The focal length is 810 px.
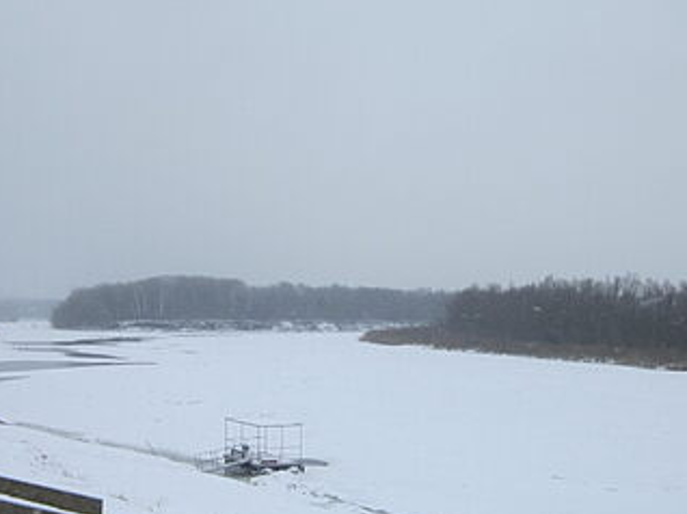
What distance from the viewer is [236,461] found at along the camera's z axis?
80.6 ft

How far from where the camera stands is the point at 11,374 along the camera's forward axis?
53.9m

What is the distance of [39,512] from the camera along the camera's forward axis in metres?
11.7

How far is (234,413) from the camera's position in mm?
36626

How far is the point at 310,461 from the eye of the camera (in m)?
26.1

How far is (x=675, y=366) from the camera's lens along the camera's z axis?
64.8 m

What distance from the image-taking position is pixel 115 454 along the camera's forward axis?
23.7 metres
